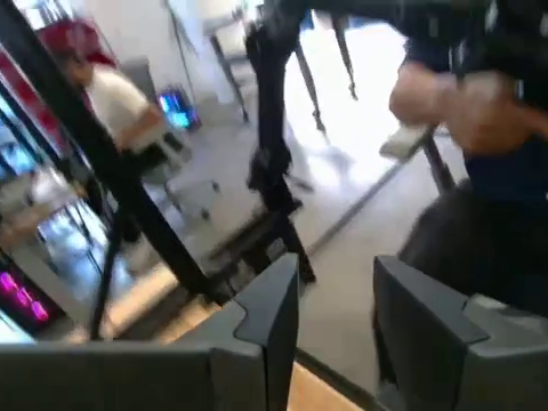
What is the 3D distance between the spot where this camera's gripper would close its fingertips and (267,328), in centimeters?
5.0

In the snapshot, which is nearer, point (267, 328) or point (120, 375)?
point (120, 375)

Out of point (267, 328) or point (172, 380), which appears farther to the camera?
point (267, 328)

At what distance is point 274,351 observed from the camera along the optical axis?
0.208ft

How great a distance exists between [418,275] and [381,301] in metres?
0.014

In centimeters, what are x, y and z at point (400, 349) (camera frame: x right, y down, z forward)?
(2.9, 3.3, 8.1)

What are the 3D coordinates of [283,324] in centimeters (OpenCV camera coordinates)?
(0.2, 2.3, 7.2)

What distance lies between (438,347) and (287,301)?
3.0 cm

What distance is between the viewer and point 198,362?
0.035 metres

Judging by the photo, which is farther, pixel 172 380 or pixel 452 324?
pixel 452 324

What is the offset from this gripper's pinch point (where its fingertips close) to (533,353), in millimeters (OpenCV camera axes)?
(11, -2, -67)

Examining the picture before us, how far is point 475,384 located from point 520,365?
0.012 meters

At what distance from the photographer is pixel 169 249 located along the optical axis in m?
0.624

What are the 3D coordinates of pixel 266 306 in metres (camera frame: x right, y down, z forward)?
(-0.001, 0.019, 0.071)

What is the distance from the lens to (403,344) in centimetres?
8.0

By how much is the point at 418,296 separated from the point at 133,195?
0.551m

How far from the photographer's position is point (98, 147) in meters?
0.529

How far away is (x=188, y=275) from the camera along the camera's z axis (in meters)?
0.654

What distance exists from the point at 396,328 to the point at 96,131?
0.529m

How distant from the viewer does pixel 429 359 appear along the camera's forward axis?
0.068 meters

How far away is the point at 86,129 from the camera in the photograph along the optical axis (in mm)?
515

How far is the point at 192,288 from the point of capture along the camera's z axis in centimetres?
66.7
